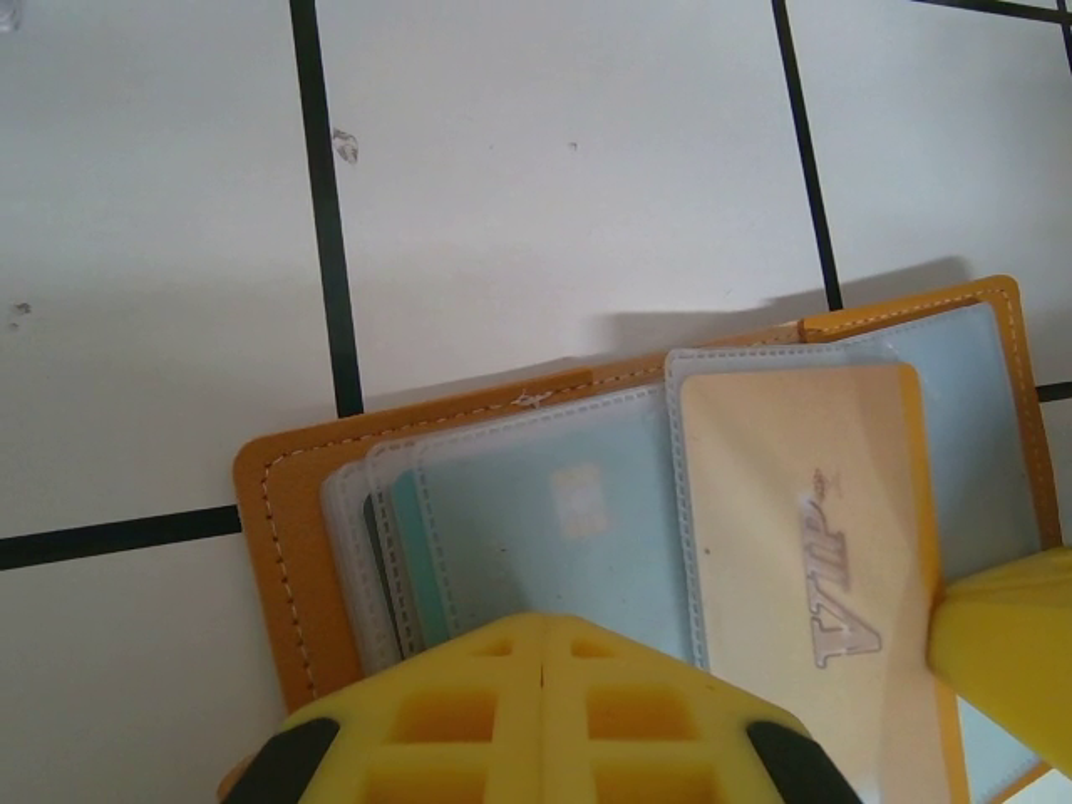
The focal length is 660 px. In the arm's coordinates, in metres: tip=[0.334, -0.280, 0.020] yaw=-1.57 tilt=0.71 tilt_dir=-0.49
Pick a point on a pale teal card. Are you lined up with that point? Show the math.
Pale teal card: pixel (553, 503)
Where the gripper would land, going straight down: (512, 632)
Offset right in the picture ≈ 0.003 m
Offset up in the picture ≈ 0.020 m
Picture right, in the arm's axes = (cos(yaw), sin(yaw)) = (cos(-1.57), sin(-1.57)) = (0.001, -1.000)
Picture up, in the arm's axes = (-sin(yaw), cos(yaw)) = (1.000, 0.001)
Move = offset right × picture right + offset up × picture up = 0.003 × (0.001, -1.000) + 0.020 × (1.000, 0.001) = (0.020, -0.003) m
Goal = tip + move = (0.334, -0.280) + (0.020, -0.003) = (0.354, -0.283) m
Length of the move = √(0.020² + (-0.003)²) = 0.02022 m
Lined up (within 0.02 m)? 0.02022 ≥ 0.02, so no
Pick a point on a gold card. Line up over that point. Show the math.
Gold card: pixel (804, 536)
Where the gripper would land, going straight down: (512, 632)
Offset right in the picture ≈ 0.048 m
Offset up in the picture ≈ 0.015 m
Picture right, in the arm's axes = (cos(yaw), sin(yaw)) = (cos(-1.57), sin(-1.57)) = (0.001, -1.000)
Picture up, in the arm's axes = (-sin(yaw), cos(yaw)) = (1.000, 0.001)
Move = offset right × picture right + offset up × picture up = 0.048 × (0.001, -1.000) + 0.015 × (1.000, 0.001) = (0.015, -0.048) m
Goal = tip + move = (0.334, -0.280) + (0.015, -0.048) = (0.349, -0.328) m
Length of the move = √(0.015² + (-0.048)²) = 0.050 m
Already lined up (within 0.02 m)? 0.050 ≥ 0.02, so no
